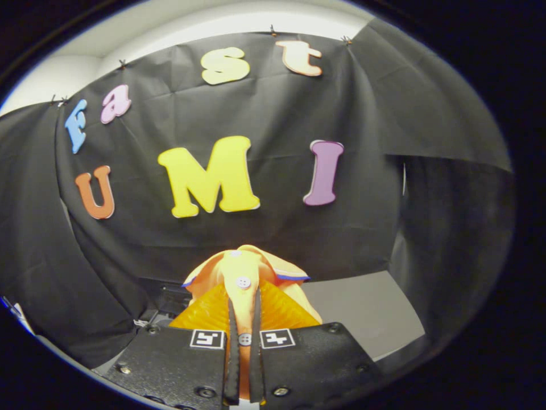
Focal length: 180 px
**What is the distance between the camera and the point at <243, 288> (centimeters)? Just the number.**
11.3

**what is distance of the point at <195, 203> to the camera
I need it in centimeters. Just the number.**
66.3

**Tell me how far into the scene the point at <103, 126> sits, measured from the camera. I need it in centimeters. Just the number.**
50.6

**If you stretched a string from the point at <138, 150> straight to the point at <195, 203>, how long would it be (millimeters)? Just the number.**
375

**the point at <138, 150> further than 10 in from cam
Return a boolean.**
true

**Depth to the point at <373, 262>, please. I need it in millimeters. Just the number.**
736

